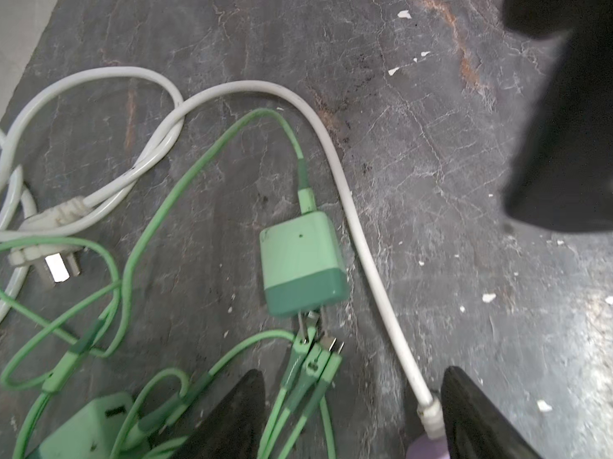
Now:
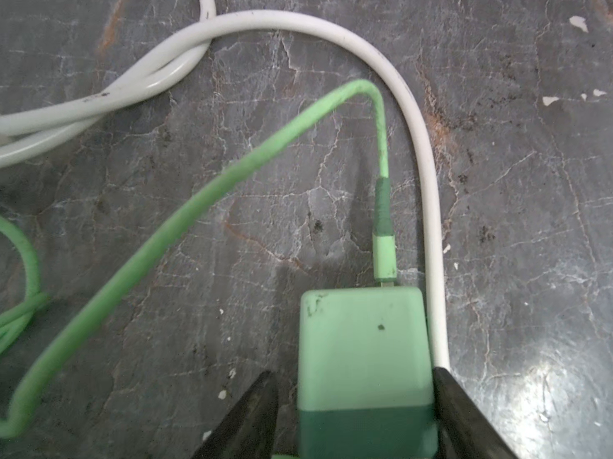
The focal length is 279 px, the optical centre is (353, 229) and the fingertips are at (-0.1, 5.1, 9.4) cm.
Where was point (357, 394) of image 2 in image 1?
[293, 272]
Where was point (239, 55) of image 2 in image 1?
[202, 119]
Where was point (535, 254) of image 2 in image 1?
[399, 168]
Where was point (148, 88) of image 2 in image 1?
[155, 157]
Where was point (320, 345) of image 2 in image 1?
[270, 254]
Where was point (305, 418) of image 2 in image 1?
[268, 292]
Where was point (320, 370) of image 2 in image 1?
[271, 266]
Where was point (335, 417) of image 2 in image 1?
[283, 287]
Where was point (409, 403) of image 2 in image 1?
[321, 268]
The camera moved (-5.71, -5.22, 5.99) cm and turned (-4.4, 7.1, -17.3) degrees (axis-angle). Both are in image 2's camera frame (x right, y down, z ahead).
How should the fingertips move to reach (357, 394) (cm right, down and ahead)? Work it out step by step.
Same point in image 1: (293, 272)
Lens distortion: small
Without the rotation = (293, 272) rotated by (4.4, -7.1, 17.3) degrees = (249, 226)
Shift in y = 226 - 394 = -168 px
Pixels from centre = 226 - 229 = -3 px
Depth = (focal length * move down - pixels from centre * move ahead) / shift = (279 * (-5.22) - (-3) * 5.99) / (-168) = (-1456.38 - (-17.97)) / (-168) = -1438.41 / (-168) = 8.6 cm
Right of the camera ≈ 0.1 cm
Down from the camera ≈ 4.8 cm
From the fingertips = (right, down, depth) - fingertips = (0.1, 4.8, 8.6) - (-0.1, 5.1, 9.4) = (0.2, -0.3, -0.8) cm
Between the fingers? yes
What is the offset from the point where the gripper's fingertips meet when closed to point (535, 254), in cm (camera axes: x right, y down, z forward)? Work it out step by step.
Same point in image 1: (399, 168)
Lens distortion: small
Without the rotation = (399, 168) rotated by (4.4, -7.1, 17.3) degrees = (384, 158)
Shift in x = 384 - 535 = -151 px
Pixels from centre = 384 - 353 = 31 px
Depth = (focal length * move right - pixels from centre * move ahead) / shift = (279 * (-5.71) - 31 * 5.99) / (-151) = (-1593.09 - 185.69) / (-151) = -1778.78 / (-151) = 11.8 cm
Right of the camera = (x - centre x) * depth / focal length = (535 - 353) * 11.8 / 279 = 7.7 cm
Down from the camera = (y - centre y) * depth / focal length = (254 - 229) * 11.8 / 279 = 1.1 cm
From the fingertips = (right, down, depth) - fingertips = (7.7, 1.1, 11.8) - (-0.1, 5.1, 9.4) = (7.8, -4.0, 2.4) cm
Between the fingers? no
